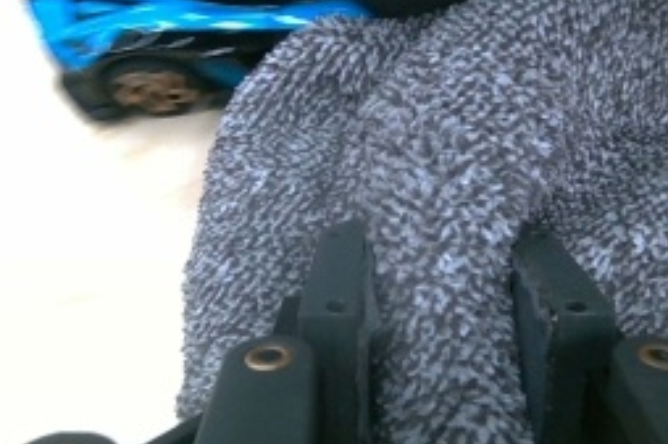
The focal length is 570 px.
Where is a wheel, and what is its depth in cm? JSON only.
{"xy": [156, 88], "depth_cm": 13.2}
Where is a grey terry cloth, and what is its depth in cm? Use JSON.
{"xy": [566, 106], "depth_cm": 9.3}
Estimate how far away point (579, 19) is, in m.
0.098
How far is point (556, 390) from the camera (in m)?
0.071
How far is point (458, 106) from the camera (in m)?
0.091
